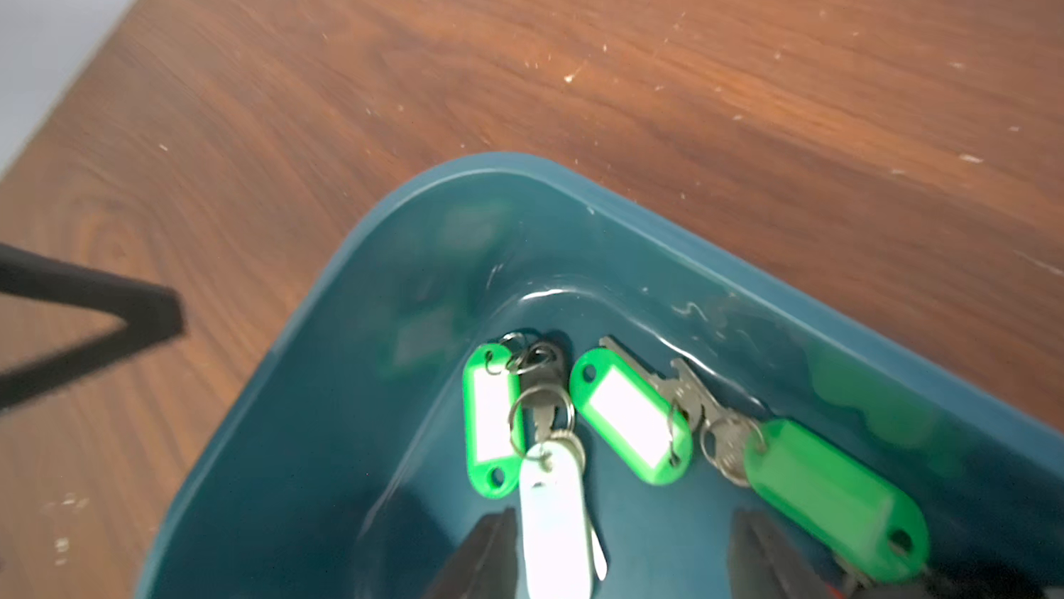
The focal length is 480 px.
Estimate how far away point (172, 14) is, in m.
0.35
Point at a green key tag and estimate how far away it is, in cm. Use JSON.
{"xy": [620, 404], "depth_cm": 15.4}
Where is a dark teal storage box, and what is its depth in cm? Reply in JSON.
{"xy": [327, 505], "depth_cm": 15.2}
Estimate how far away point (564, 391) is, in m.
0.16
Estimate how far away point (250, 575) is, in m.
0.14
